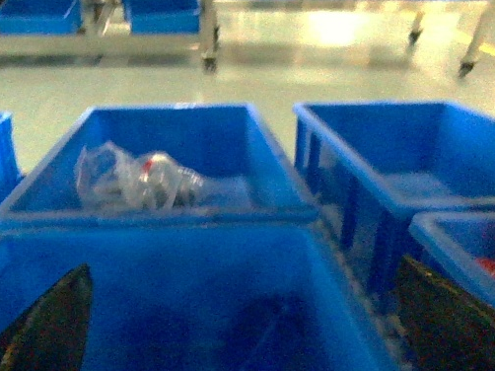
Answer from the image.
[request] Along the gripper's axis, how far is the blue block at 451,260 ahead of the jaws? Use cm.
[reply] 18.4 cm
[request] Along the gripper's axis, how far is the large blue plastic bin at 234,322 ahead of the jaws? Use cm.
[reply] 22.7 cm
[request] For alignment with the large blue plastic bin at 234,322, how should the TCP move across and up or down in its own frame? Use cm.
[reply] right 2.6 cm / down 28.0 cm
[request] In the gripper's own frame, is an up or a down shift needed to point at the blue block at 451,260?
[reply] down
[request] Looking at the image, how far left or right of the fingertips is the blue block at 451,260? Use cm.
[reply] right 20.5 cm
